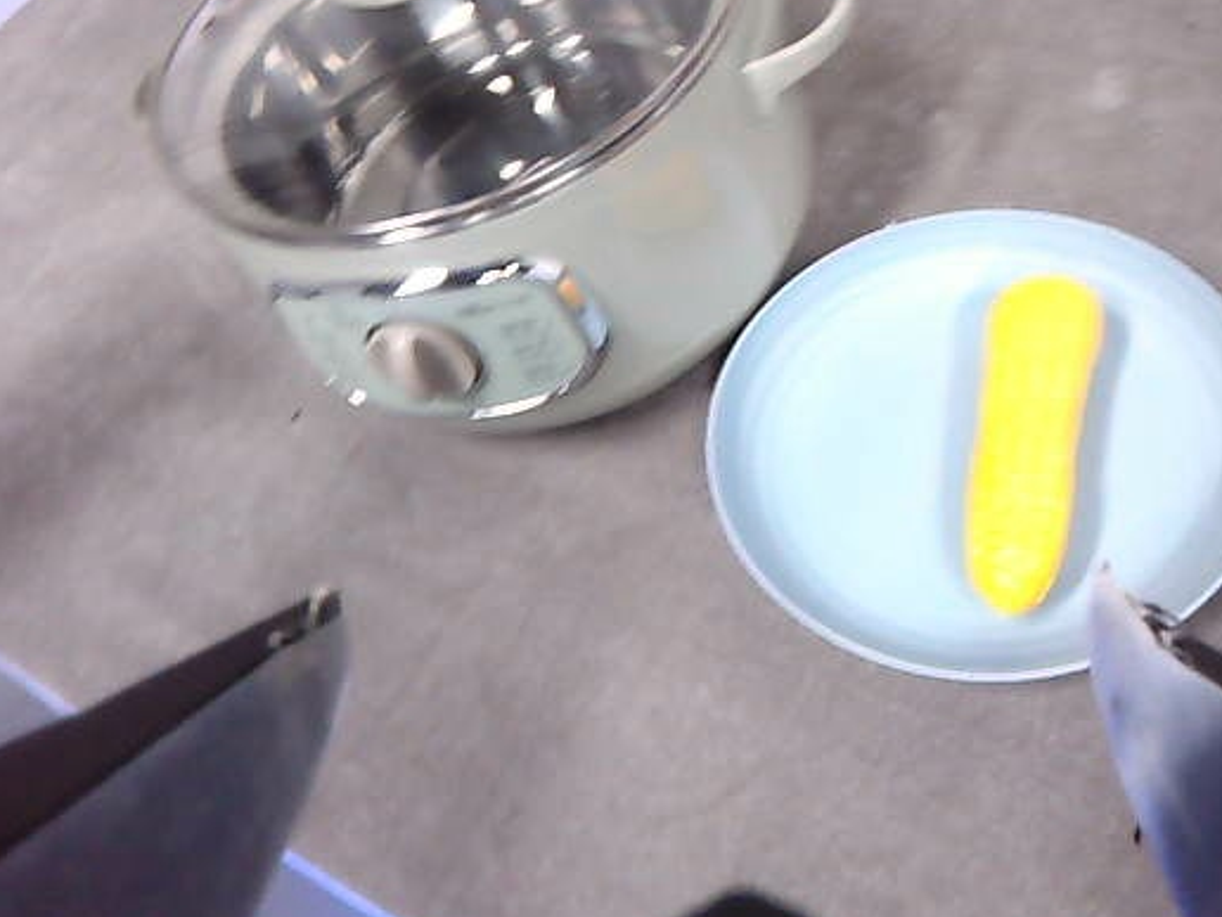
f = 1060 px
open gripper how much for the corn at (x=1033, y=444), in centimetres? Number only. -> 3.5
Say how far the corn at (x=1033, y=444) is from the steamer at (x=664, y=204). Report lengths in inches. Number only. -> 6.0
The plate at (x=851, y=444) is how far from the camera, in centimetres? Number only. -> 41.7
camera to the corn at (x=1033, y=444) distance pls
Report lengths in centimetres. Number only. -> 36.5
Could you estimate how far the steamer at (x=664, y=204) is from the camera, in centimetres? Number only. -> 37.4
